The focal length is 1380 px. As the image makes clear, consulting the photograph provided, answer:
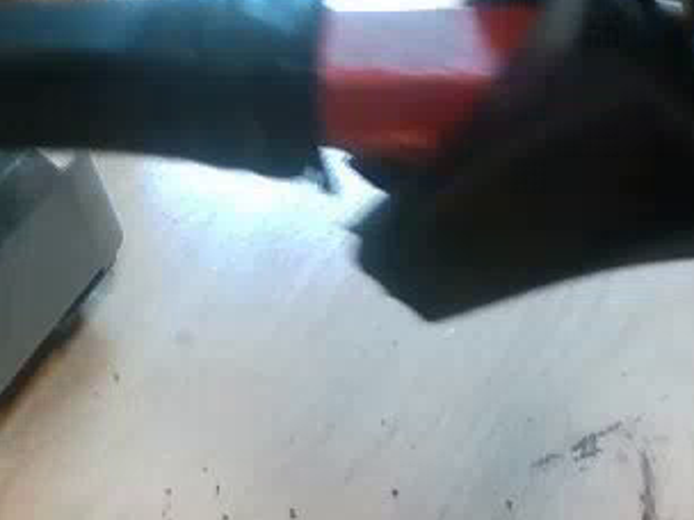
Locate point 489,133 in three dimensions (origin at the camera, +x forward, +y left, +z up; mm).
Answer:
(197, -20, 18)

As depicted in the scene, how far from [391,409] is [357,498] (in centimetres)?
3.4

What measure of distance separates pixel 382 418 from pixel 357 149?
179 millimetres

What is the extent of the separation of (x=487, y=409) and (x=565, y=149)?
0.716ft

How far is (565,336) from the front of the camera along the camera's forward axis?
1.378ft

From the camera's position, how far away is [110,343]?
1.341 feet

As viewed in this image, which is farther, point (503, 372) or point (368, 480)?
point (503, 372)

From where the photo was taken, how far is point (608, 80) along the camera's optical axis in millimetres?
175

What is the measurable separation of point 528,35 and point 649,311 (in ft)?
0.813

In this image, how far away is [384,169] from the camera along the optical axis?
0.755 ft

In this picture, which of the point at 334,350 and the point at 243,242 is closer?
the point at 334,350

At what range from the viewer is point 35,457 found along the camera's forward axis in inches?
14.80

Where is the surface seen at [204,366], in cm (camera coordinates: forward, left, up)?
(40.4, 4.2, -3.1)

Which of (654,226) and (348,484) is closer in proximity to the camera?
(654,226)

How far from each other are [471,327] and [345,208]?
6.6cm

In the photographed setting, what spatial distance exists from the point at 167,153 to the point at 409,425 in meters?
0.175

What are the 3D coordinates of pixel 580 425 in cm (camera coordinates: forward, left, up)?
(39.4, -6.7, -4.7)

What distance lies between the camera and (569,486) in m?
0.377

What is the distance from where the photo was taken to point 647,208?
0.623ft

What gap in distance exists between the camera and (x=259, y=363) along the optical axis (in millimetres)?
406

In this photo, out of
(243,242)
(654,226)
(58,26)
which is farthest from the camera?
(243,242)

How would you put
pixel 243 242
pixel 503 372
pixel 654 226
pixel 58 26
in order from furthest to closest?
pixel 243 242, pixel 503 372, pixel 58 26, pixel 654 226

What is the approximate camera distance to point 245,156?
230 mm
